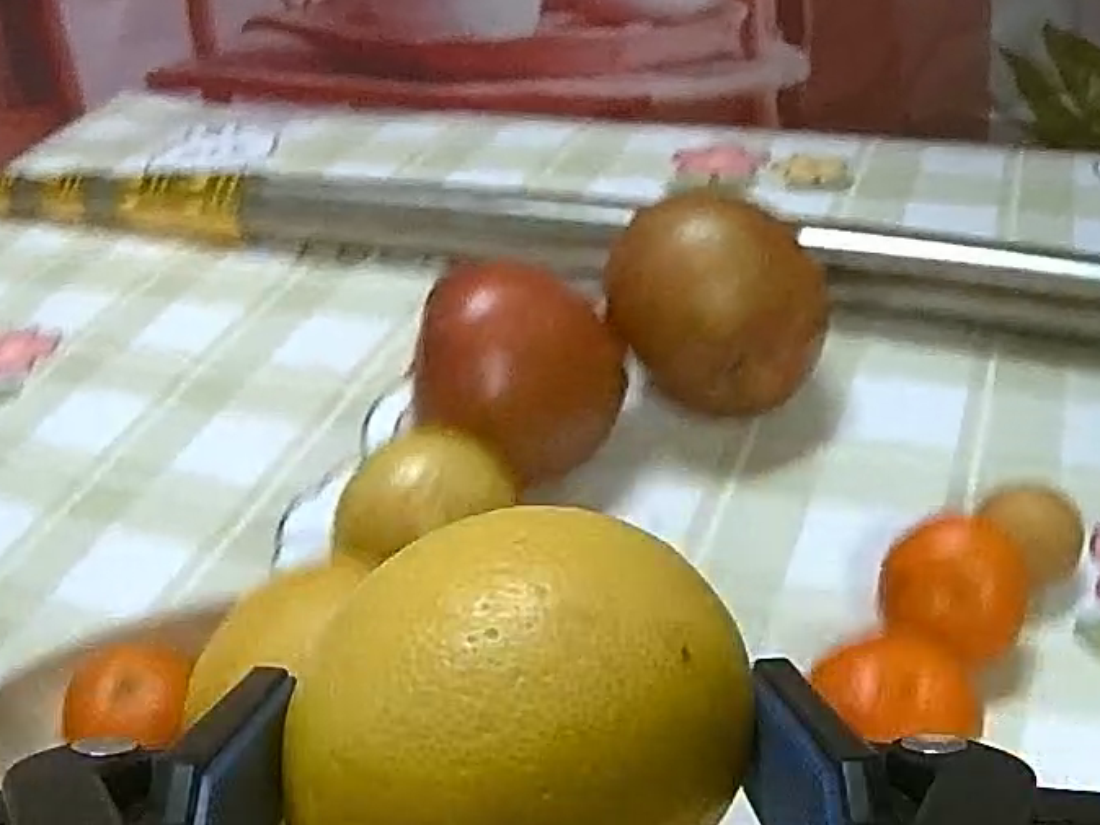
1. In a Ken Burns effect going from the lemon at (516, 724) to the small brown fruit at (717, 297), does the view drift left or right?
right
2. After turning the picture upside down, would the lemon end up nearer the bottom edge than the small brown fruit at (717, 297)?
no
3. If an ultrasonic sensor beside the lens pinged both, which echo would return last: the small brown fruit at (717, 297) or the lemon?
the small brown fruit
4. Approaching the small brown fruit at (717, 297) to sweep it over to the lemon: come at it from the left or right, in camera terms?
right
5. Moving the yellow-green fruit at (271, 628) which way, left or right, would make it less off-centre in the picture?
right
